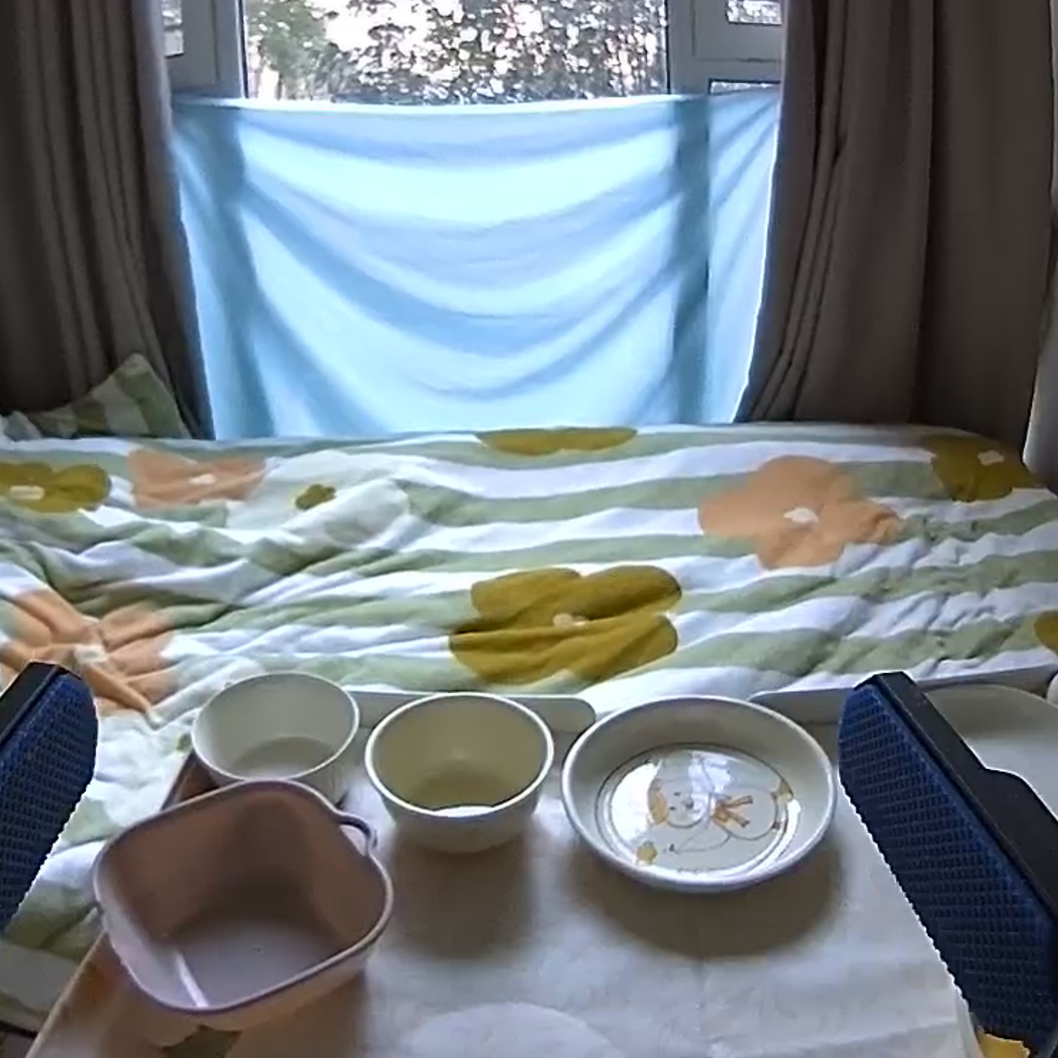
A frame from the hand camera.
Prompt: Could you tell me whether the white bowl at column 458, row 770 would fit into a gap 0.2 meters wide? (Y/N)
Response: Y.

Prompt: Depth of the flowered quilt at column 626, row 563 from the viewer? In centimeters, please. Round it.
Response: 120

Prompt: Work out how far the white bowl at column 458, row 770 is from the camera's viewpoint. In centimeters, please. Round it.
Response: 58

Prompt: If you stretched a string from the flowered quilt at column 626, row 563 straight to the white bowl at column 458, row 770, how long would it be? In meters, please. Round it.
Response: 0.67

